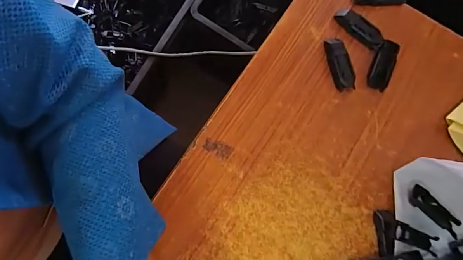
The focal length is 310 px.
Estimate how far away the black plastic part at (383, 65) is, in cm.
38.5
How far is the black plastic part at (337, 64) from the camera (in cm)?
38.4
